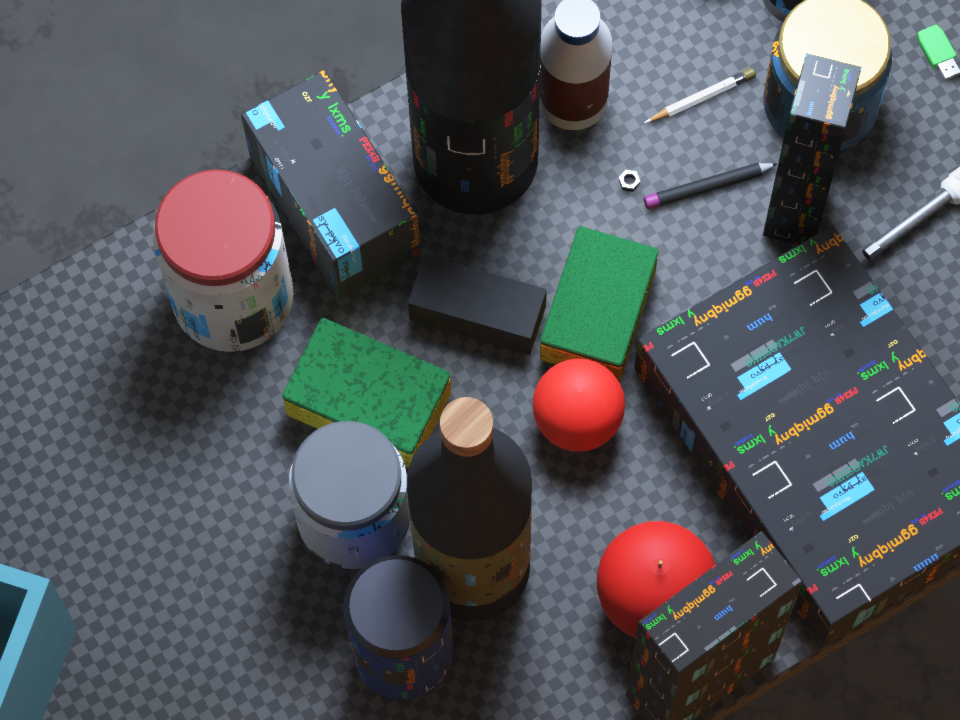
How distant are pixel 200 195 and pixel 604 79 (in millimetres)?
298

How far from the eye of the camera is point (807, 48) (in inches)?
75.23

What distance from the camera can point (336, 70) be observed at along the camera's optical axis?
2743mm

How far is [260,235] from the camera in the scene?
183.1cm

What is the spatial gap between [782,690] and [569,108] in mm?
763

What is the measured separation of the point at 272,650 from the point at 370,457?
0.157m

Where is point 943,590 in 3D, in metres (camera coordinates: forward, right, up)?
(2.562, 0.418, -0.208)

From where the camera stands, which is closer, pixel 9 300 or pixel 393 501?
pixel 393 501

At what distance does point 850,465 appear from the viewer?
185.2 cm

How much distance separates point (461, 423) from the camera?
63.38 inches

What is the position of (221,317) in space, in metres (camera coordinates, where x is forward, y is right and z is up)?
(1.878, -0.171, 0.028)

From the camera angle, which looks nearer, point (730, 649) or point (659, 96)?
point (730, 649)

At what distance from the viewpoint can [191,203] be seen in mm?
1839

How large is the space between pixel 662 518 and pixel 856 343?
17.4 cm

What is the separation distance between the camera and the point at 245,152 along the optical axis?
2.715 m

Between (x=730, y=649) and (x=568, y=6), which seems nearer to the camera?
(x=730, y=649)

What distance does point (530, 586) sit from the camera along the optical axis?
1888 millimetres
